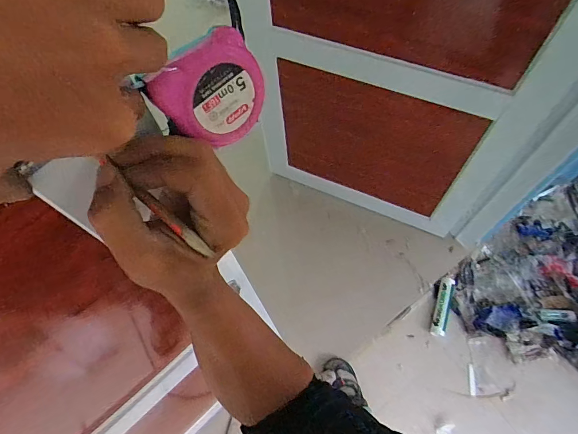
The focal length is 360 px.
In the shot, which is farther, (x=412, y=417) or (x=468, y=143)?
(x=412, y=417)

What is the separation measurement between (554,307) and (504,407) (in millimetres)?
431

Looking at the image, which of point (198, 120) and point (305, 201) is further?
point (305, 201)

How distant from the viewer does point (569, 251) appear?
4.936 ft

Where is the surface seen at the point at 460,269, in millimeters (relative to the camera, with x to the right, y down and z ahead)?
(705, 215, 1478)

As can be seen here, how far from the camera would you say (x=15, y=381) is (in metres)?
1.50

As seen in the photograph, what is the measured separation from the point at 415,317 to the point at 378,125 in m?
0.74

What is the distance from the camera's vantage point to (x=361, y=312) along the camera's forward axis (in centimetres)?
145.2

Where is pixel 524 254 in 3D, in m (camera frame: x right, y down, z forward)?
(0.955, 0.152, 1.461)

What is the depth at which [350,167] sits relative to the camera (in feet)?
4.97

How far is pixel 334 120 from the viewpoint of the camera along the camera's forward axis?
4.882 feet

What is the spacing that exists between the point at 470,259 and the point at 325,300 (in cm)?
62.2

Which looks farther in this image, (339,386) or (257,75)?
(339,386)

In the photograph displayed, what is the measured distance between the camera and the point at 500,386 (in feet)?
4.24

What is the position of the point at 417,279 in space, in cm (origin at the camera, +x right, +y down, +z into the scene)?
(50.9, 24.9, 143.0)

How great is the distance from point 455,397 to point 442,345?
0.576ft

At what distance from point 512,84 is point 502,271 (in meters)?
0.88

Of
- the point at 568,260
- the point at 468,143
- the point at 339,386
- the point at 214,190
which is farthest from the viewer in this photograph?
the point at 568,260

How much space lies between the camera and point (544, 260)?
146.6cm

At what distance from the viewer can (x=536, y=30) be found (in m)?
0.68

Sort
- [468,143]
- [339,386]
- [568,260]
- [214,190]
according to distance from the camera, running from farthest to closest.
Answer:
[568,260] > [339,386] > [468,143] > [214,190]

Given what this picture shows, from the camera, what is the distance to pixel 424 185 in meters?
1.26

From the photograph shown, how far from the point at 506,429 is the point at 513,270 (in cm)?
56.2
